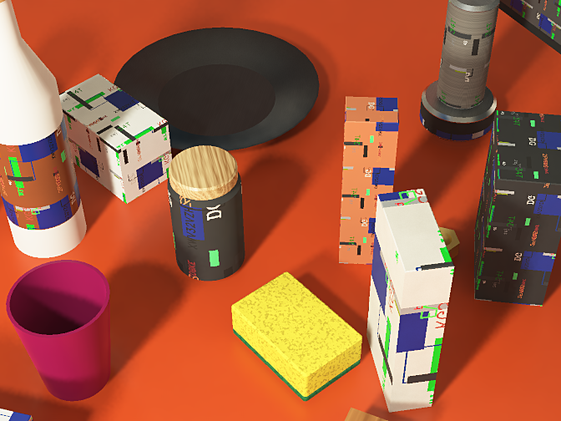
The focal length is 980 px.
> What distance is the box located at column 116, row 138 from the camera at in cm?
101.3
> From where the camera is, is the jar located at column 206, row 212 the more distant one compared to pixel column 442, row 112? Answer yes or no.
no
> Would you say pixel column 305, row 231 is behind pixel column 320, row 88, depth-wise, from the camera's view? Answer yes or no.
no
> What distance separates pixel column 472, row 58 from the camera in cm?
105.6
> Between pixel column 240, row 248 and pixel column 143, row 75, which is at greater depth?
pixel column 143, row 75
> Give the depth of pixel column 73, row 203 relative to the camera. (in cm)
97.8
